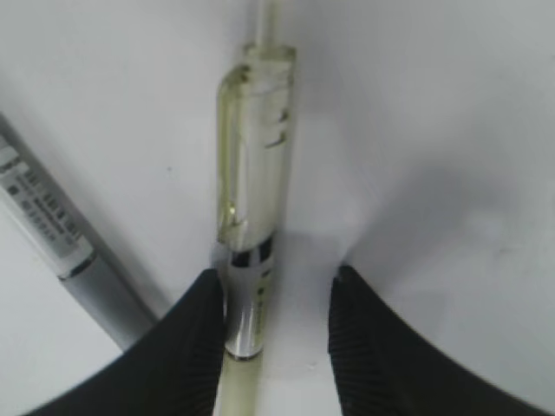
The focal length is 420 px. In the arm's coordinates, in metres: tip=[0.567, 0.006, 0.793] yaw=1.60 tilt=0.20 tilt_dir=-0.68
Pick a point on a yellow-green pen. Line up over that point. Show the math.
Yellow-green pen: at (251, 217)
Where the gripper would land: (275, 281)
Error right in the image ~ -0.004 m
Error up in the image ~ 0.029 m
Image right, in the arm's axes = (cos(yaw), sin(yaw)) = (cos(1.60), sin(1.60)) = (-0.029, 1.000)
Image up, in the arm's axes = (-sin(yaw), cos(yaw)) = (-1.000, -0.029)
Move = error right * image right + error up * image up = -0.004 * (-0.029, 1.000) + 0.029 * (-1.000, -0.029) = (-0.029, -0.005) m
Target = tip + move = (0.567, 0.006) + (-0.029, -0.005) = (0.538, 0.001) m
Length of the move = sqrt((-0.029)**2 + (-0.005)**2) = 0.029 m
Lined up to begin with (within 0.02 m)? 0.029 >= 0.02, so no
